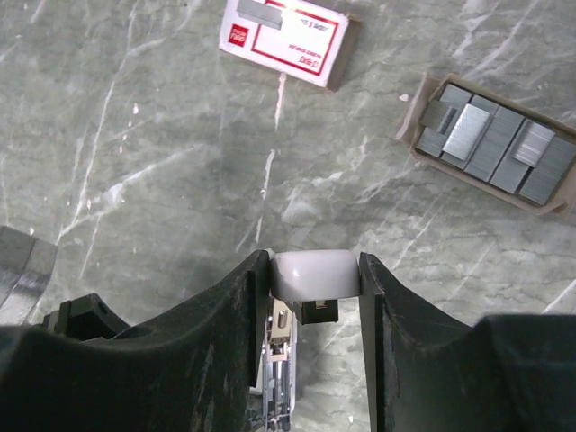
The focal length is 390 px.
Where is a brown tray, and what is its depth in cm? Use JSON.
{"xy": [561, 204], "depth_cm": 18.7}
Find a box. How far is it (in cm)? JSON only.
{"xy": [293, 36], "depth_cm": 19.8}
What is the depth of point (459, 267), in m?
0.21
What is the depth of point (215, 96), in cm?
23.5
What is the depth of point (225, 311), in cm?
10.0
